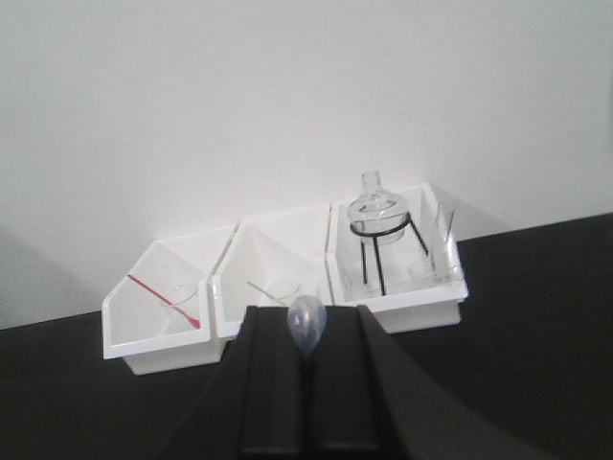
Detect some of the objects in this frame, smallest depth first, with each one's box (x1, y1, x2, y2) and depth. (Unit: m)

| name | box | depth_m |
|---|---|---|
| white plastic bin | [326, 184, 467, 333] | 0.543 |
| glass bottle | [348, 171, 408, 244] | 0.584 |
| black tripod stand | [350, 212, 429, 295] | 0.585 |
| white plastic bin | [102, 226, 234, 375] | 0.667 |
| white plastic bin | [212, 204, 331, 339] | 0.773 |

